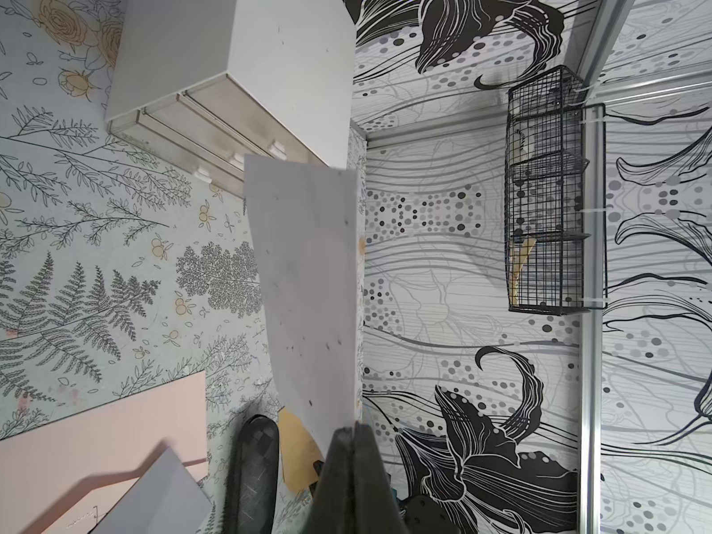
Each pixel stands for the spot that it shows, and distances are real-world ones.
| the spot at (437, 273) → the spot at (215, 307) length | 0.514 meters |
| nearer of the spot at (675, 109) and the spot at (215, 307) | the spot at (215, 307) |
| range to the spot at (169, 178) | 0.293 meters |
